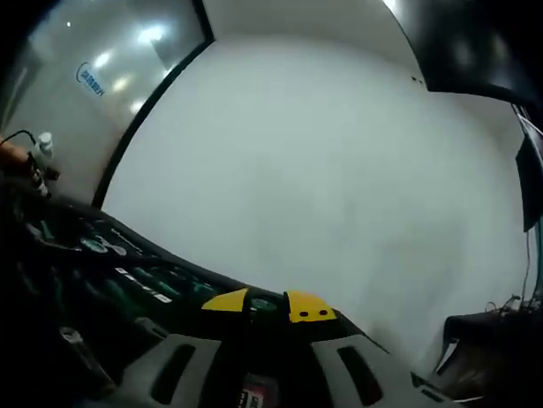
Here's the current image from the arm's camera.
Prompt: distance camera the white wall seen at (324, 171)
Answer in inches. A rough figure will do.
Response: about 27 inches

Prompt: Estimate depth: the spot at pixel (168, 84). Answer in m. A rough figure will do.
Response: about 0.93 metres

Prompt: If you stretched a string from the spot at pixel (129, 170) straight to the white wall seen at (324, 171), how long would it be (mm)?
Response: about 964 millimetres

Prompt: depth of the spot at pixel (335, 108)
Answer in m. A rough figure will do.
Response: about 0.78 metres

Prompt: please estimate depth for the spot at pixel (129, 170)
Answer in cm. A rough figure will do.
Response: about 77 centimetres

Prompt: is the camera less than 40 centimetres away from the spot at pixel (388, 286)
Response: no

